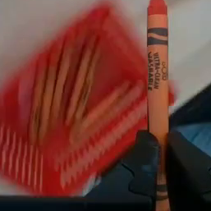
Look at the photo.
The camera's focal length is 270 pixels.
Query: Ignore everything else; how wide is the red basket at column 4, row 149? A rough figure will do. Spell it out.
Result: Twelve centimetres
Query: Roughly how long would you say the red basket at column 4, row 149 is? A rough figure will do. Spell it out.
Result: Eighteen centimetres
